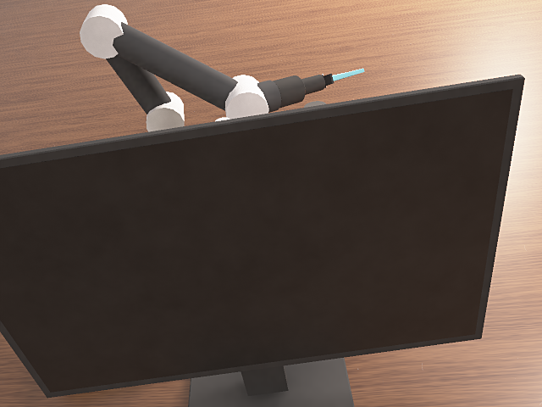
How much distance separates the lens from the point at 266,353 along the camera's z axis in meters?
0.603

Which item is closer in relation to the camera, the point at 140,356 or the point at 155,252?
the point at 155,252

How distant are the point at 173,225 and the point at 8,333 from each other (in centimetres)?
24.8

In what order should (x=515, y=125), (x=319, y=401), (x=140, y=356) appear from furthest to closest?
1. (x=319, y=401)
2. (x=140, y=356)
3. (x=515, y=125)

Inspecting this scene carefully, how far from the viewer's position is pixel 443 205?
1.594 ft

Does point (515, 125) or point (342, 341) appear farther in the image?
point (342, 341)

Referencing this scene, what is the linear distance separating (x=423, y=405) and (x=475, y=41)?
50.74 inches

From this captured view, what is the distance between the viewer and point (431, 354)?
69.3 centimetres

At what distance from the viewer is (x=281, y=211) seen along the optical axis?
0.479 metres

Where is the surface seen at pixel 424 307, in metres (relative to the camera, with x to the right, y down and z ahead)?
(0.176, 0.119, 0.571)

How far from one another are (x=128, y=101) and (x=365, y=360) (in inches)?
46.89

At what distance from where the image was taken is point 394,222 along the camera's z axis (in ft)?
1.623

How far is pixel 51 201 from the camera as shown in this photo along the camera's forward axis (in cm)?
45.7

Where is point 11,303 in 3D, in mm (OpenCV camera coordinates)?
(-277, 107, 531)

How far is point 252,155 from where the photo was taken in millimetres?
441

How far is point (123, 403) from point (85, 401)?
5.8 centimetres

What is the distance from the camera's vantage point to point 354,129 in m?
0.431

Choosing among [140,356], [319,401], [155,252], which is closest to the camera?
[155,252]

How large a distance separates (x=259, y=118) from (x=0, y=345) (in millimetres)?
666

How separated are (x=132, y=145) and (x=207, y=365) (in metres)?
0.310

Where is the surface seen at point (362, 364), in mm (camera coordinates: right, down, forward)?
(127, 224, 696)

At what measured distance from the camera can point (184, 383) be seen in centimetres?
71.2
